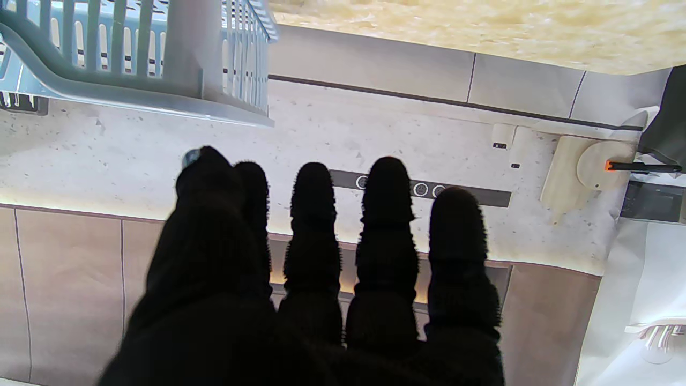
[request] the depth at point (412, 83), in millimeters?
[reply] approx. 576 mm
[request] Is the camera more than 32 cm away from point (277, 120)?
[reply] yep
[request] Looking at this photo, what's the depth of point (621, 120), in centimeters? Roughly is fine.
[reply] approx. 58 cm
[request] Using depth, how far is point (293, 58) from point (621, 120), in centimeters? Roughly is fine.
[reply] approx. 67 cm
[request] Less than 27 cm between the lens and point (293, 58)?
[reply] nope
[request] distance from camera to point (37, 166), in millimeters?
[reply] approx. 636 mm
